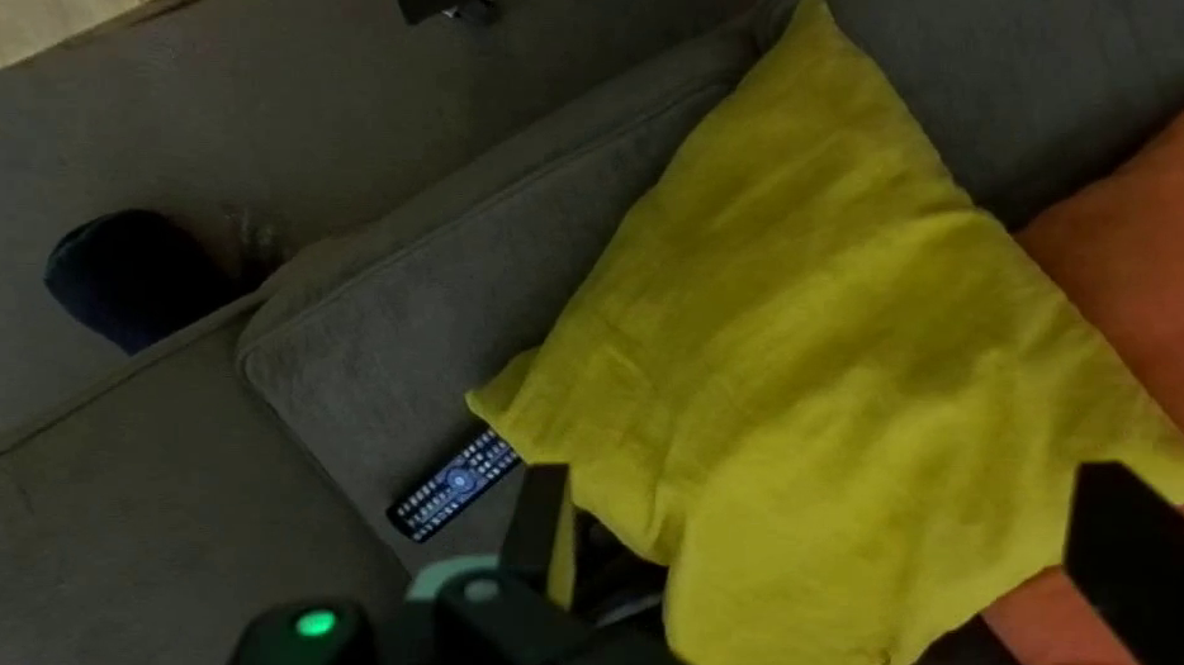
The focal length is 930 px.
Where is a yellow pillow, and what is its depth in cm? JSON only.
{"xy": [837, 384], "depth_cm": 59.4}
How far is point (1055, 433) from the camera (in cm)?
57.5
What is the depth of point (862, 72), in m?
0.62
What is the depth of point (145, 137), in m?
1.25
